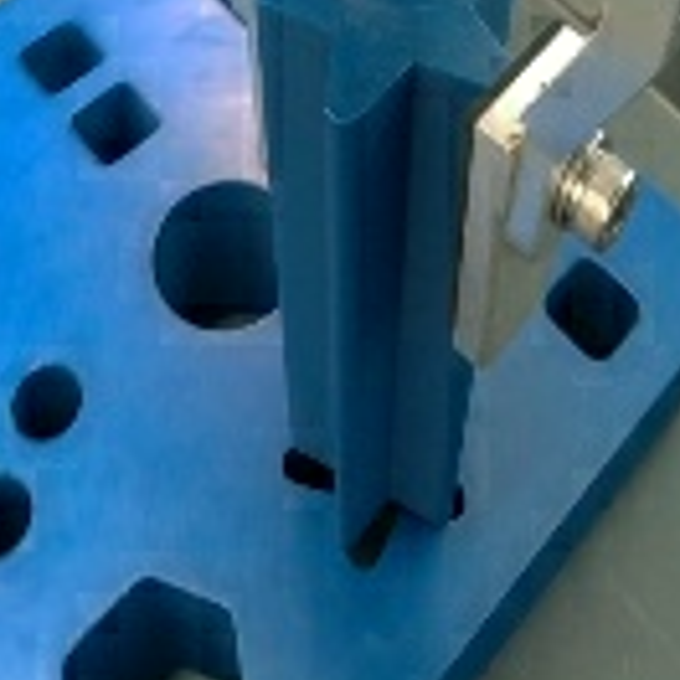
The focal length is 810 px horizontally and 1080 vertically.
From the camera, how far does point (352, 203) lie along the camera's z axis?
114 mm

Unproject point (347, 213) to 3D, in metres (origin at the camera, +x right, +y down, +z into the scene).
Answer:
(0.001, -0.013, 0.115)

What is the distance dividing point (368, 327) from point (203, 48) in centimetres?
17.0

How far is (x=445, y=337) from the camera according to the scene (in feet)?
0.45

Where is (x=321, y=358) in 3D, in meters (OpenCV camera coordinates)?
(-0.003, 0.003, 0.152)

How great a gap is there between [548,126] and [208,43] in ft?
0.66

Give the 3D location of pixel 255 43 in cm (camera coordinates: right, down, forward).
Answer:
(-1.3, -3.4, 12.4)

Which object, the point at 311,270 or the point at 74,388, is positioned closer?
the point at 311,270

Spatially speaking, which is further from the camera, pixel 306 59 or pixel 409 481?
pixel 409 481

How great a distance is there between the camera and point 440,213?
0.402ft

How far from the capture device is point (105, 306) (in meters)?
0.23

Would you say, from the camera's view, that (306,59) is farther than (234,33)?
No

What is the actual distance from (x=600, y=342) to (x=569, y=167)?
0.514ft

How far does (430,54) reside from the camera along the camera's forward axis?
0.366ft

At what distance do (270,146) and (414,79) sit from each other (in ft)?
0.09

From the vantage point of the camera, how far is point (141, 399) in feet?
0.70

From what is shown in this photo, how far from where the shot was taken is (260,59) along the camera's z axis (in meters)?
0.12

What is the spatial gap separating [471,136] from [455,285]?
25mm

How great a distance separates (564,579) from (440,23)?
16.9 centimetres

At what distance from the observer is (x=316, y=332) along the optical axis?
0.490ft

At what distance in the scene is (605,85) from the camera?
10.3 centimetres

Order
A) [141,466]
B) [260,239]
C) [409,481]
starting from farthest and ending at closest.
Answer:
[260,239] > [141,466] > [409,481]

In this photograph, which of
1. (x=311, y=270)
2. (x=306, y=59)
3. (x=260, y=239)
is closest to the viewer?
(x=306, y=59)
